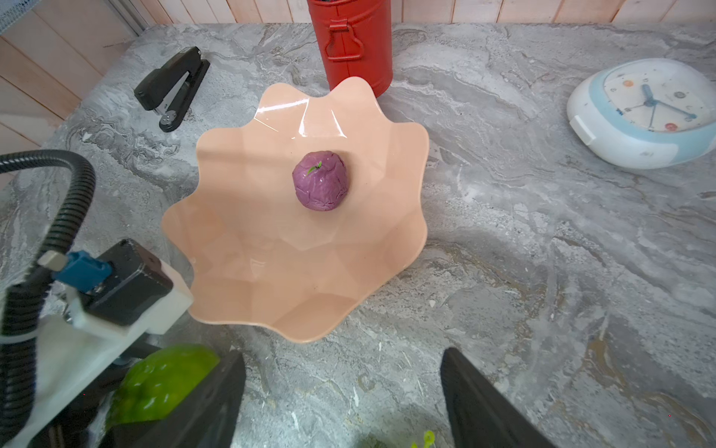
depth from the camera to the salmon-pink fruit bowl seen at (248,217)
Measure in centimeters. 28.7 cm
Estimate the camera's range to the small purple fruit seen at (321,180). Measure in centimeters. 23.4 cm
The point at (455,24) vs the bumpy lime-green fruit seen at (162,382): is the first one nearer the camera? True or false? false
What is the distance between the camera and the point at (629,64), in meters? 0.236 m
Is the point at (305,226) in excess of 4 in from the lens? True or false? true
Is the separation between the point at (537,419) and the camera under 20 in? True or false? true
